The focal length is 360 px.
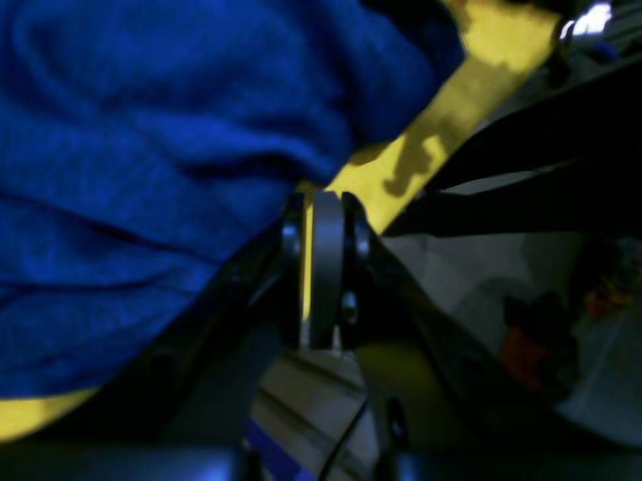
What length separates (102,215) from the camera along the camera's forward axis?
0.12m

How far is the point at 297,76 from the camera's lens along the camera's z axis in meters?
0.16

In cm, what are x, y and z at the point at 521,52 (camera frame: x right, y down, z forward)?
(14.0, -13.2, 25.3)

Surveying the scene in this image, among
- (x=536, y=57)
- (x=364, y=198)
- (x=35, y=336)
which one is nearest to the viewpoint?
(x=35, y=336)

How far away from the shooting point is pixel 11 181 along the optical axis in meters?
0.11

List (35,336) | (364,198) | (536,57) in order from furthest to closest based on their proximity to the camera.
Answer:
(536,57), (364,198), (35,336)

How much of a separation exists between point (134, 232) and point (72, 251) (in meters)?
0.02

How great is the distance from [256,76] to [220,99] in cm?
1.8

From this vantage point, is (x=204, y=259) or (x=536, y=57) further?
(x=536, y=57)

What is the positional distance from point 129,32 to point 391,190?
0.442ft

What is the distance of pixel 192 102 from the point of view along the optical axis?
0.14 meters

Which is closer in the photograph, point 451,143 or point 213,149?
point 213,149

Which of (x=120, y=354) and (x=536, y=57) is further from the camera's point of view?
(x=536, y=57)

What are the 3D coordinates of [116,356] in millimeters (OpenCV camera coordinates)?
(-71, 41, 127)

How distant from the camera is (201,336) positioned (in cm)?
6.5

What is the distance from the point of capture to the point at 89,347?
0.12m

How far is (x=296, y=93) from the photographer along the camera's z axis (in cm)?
15.5

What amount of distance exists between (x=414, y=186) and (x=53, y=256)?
16.9 cm

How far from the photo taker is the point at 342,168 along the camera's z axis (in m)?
0.17

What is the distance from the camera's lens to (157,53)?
131 mm

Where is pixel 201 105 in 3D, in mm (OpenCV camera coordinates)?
(-46, -52, 142)

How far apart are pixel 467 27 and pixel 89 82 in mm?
214

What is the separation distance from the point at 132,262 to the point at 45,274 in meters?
0.03
